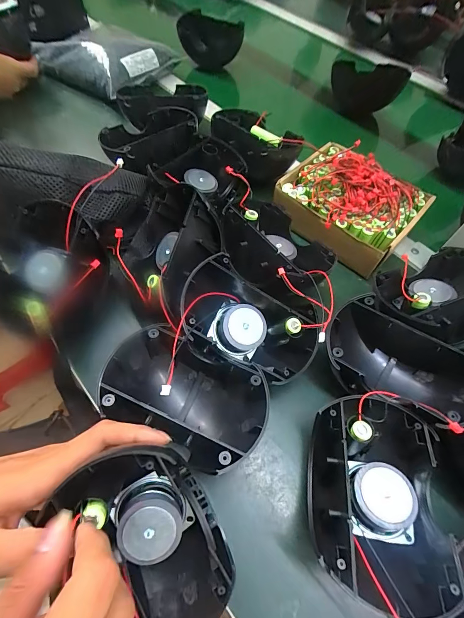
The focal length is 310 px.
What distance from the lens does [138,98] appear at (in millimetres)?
455

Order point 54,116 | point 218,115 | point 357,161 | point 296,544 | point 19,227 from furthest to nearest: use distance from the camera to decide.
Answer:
point 54,116 > point 218,115 > point 357,161 > point 19,227 > point 296,544

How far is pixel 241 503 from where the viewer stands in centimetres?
26.9

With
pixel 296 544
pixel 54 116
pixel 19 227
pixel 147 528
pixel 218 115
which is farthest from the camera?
pixel 54 116

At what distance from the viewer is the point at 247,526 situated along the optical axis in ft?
0.859

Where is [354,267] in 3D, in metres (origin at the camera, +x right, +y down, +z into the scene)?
(0.152, -0.051, 0.386)

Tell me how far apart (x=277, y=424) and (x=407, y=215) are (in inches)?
11.48

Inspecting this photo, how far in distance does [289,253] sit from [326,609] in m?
0.309

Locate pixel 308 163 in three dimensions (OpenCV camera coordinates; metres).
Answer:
(0.102, -0.193, 0.414)

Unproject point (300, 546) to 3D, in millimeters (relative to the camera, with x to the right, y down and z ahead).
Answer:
(57, 197, 259)

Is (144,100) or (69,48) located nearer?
(144,100)

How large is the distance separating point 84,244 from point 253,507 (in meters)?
0.286

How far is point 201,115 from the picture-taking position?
0.499 metres

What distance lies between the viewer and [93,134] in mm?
604

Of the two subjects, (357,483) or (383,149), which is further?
(383,149)

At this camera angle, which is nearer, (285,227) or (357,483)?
(357,483)

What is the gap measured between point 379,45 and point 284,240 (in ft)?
2.202

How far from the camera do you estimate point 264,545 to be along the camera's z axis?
0.843 feet

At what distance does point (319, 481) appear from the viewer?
0.864 ft

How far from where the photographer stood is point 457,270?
350mm

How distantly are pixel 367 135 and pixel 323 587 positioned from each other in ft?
2.307

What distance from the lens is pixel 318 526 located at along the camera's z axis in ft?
0.815

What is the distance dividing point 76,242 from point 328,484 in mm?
318
